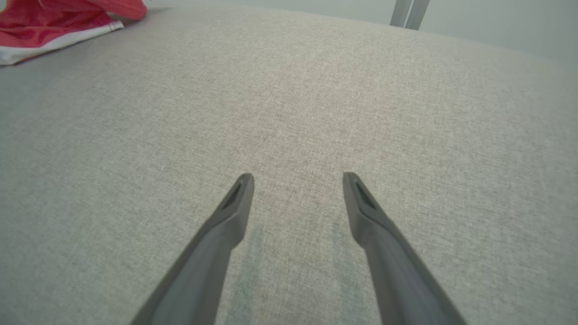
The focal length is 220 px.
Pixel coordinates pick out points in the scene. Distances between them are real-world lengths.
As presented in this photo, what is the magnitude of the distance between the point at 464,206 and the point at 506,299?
5.3cm

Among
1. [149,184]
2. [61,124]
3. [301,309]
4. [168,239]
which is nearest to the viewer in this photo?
[301,309]

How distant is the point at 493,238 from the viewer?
0.416 feet

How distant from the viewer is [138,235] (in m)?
0.14

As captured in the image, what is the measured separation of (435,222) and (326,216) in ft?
0.22

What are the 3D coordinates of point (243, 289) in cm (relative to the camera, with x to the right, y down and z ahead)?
(-2.5, 7.1, 12.2)

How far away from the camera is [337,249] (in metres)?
0.13

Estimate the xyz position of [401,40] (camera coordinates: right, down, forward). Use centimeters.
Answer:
(14.4, -15.5, 28.0)

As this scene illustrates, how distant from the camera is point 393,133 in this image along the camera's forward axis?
0.17 meters

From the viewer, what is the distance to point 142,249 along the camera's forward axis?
0.14 m

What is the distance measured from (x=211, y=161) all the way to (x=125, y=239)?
74mm

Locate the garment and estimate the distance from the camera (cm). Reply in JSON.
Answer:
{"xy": [59, 23], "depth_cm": 30.7}

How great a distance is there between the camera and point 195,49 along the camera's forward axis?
262 millimetres

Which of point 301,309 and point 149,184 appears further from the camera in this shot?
point 149,184

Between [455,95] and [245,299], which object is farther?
[455,95]

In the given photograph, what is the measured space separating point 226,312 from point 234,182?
0.250 ft

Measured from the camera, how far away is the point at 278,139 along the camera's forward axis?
17.4 centimetres

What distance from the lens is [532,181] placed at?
0.481 feet
